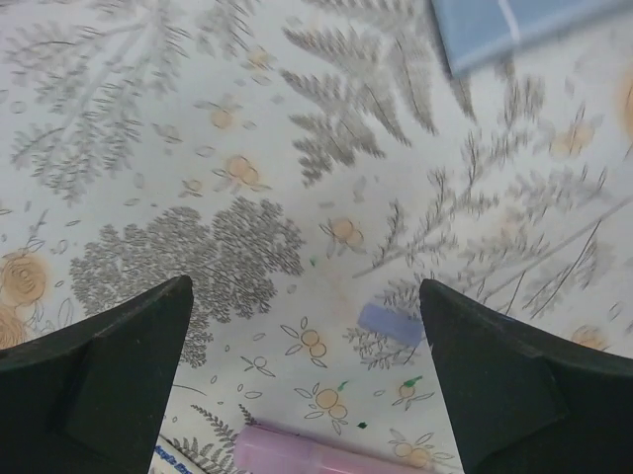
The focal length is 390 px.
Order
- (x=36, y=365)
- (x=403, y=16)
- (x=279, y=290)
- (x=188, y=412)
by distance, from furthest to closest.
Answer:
(x=188, y=412)
(x=279, y=290)
(x=403, y=16)
(x=36, y=365)

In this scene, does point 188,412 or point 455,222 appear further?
point 188,412

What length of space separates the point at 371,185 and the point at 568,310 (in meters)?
0.11

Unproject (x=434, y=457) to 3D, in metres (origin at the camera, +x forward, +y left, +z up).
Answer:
(0.202, -0.066, -0.114)

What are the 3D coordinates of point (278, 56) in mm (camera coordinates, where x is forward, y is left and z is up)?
(170, 13, 81)

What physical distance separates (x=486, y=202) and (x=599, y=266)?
0.06m

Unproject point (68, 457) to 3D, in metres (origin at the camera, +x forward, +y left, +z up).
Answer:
(0.076, 0.048, -0.043)

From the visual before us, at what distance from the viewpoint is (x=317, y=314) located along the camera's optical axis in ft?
0.64

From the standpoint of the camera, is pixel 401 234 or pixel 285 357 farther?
pixel 285 357

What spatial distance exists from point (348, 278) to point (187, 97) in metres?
0.11

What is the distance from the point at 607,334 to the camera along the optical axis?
17.6 centimetres

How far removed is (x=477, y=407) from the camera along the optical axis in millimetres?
100

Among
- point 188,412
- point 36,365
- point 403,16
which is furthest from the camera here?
point 188,412

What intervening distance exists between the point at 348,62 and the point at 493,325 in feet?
0.41

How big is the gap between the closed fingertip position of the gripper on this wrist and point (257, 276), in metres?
0.05

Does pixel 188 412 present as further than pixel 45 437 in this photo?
Yes

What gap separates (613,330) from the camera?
0.17 metres

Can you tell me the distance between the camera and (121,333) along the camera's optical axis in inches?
3.72

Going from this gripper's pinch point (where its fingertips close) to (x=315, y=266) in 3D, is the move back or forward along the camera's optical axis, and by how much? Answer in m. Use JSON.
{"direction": "forward", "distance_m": 0.039}

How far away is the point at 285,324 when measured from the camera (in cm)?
19.7

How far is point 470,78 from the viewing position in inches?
6.34

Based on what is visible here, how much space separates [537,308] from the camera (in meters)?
0.18

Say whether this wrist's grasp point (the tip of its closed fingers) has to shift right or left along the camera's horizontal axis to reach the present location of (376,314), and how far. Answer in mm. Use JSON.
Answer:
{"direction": "right", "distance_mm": 34}

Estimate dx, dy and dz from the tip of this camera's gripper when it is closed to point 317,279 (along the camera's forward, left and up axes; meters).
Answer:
(0.040, -0.006, -0.001)

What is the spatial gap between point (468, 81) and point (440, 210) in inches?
2.19

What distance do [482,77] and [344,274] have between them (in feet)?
0.34

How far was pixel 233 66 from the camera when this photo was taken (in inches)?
6.83
